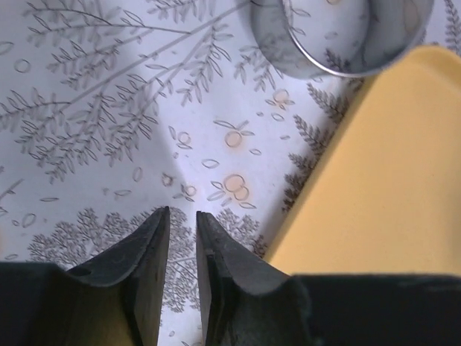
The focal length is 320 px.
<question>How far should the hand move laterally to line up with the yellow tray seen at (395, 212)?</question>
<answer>13.2 cm to the right</answer>
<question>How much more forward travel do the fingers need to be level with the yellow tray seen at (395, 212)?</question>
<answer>2.8 cm</answer>
